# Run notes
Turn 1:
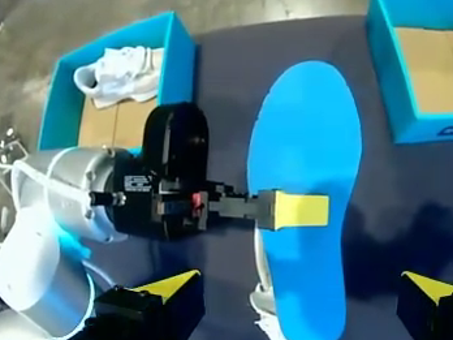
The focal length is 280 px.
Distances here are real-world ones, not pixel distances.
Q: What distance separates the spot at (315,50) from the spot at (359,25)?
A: approx 5.3 inches
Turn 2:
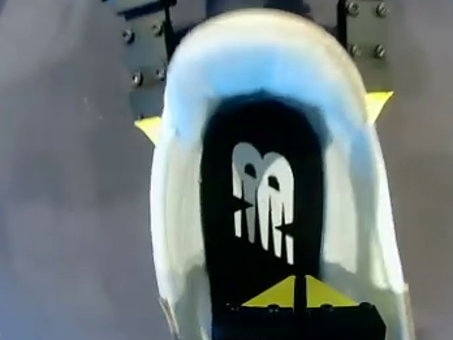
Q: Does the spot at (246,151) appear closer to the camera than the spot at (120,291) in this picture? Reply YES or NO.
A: YES.
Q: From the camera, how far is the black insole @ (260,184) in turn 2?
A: 4.9 inches.
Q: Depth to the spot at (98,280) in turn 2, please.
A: That's 7.4 inches.
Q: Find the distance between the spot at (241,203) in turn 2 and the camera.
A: Close to 5.0 inches.
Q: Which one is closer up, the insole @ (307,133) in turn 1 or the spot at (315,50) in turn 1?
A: It's the insole @ (307,133) in turn 1.
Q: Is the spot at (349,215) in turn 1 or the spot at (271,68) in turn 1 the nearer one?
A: the spot at (349,215) in turn 1
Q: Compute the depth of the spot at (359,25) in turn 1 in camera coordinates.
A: The depth is 20.5 inches.
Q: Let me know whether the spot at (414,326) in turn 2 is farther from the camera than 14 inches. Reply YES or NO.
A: NO.
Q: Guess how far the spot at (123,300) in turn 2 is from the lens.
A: Somewhere near 7.3 inches.
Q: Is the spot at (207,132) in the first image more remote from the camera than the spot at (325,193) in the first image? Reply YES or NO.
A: YES.
